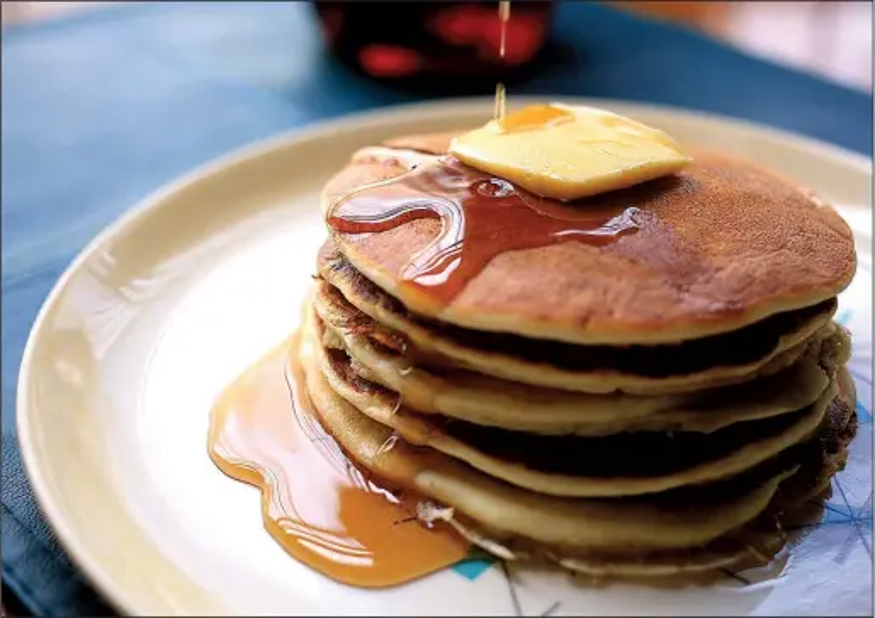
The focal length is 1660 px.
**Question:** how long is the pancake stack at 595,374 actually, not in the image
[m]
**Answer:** 0.107 meters

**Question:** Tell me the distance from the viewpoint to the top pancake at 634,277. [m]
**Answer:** 0.322 meters

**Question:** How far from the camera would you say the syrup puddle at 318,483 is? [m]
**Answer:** 0.347 meters

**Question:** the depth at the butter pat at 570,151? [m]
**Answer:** 0.355 meters

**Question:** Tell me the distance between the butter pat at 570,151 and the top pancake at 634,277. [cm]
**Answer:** 4.4 centimeters

